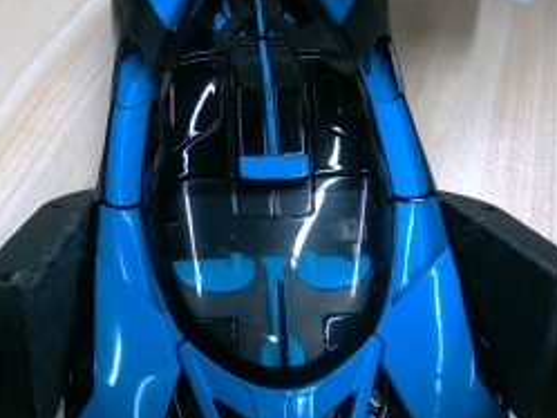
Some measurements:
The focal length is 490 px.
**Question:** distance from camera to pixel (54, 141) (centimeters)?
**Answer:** about 11.6 centimeters

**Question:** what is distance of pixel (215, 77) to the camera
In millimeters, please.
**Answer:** about 81 millimeters

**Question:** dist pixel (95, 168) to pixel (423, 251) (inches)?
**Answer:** about 3.0 inches

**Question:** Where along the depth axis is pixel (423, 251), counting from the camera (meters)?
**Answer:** about 0.078 meters

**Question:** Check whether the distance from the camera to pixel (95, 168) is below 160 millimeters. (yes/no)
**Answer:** yes

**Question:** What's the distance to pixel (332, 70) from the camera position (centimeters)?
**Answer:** about 8.5 centimeters

